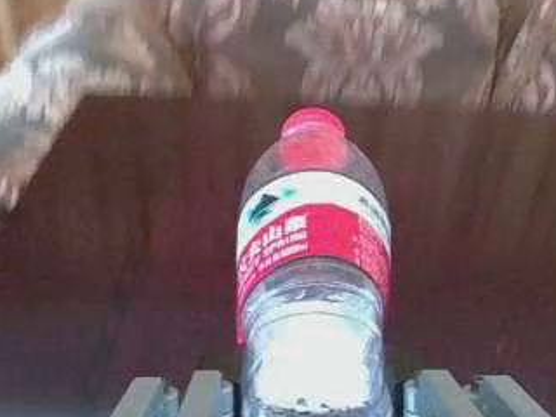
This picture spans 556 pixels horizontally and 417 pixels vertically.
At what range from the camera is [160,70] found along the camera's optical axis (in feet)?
4.08

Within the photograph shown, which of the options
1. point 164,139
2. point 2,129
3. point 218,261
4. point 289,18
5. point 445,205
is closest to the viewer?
point 218,261

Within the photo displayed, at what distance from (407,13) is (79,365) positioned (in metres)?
1.25

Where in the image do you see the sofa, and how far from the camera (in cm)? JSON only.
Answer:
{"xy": [449, 26], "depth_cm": 138.8}

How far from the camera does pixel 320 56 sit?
136.2 cm

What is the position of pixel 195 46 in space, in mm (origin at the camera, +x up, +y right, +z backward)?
(320, -162, -1346)

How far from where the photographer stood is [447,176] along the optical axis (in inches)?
16.30

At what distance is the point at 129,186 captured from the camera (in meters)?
0.39

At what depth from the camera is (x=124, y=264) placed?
33.5 centimetres

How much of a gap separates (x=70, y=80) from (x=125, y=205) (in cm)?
71.6

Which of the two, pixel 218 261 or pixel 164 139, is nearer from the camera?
pixel 218 261

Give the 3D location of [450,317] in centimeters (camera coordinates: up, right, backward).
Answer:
(-4.9, 7.8, -30.9)

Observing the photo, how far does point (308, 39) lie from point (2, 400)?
1.18 metres

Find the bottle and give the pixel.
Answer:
[313, 277]

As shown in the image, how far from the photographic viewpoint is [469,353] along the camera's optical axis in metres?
0.29

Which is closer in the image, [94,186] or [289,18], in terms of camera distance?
[94,186]

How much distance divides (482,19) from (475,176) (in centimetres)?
109.4

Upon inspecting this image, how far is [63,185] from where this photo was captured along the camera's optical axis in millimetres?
395

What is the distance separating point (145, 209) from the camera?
374 mm
